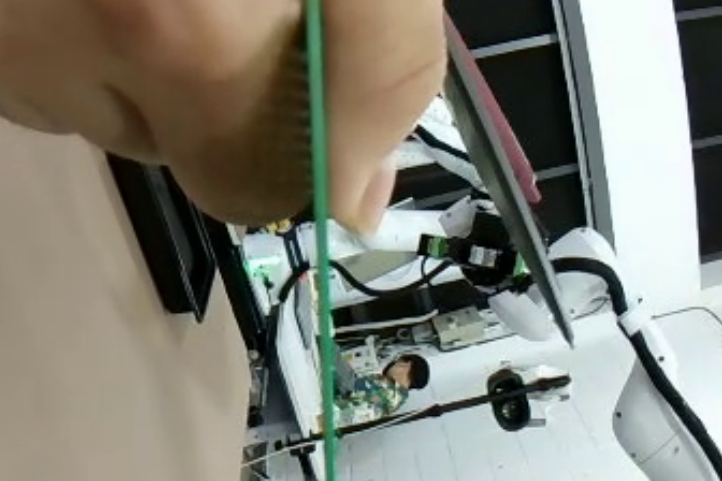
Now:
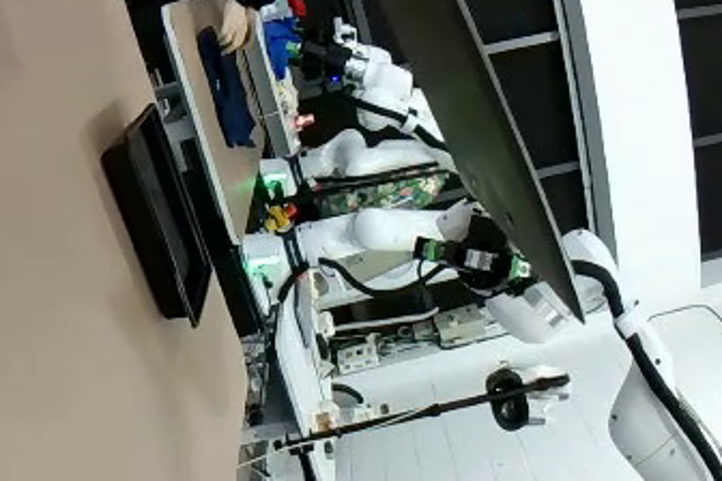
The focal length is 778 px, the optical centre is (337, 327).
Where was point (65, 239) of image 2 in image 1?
[71, 233]
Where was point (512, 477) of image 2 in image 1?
[512, 479]
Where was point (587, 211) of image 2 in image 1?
[586, 213]
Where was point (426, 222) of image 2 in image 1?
[428, 221]
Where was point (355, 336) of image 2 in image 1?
[354, 338]
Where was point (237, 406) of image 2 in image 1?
[241, 404]
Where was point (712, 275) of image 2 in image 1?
[711, 277]
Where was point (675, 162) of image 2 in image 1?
[674, 163]
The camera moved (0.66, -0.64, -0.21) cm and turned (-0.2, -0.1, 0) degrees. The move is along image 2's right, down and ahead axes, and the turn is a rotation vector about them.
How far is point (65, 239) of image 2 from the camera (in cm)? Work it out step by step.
Same point in image 1: (71, 233)
Lens distortion: too large to triangulate
Depth by eye ≈ 51.7 cm
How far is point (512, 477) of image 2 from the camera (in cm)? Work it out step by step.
Same point in image 1: (512, 479)
Lens distortion: small
Corrected for the turn = (512, 479) rotated by (0.2, 0.1, 0) degrees = (513, 476)
Disparity in x = 513 - 512 = 1 px, too small to triangulate
Depth by eye ≈ 411.2 cm
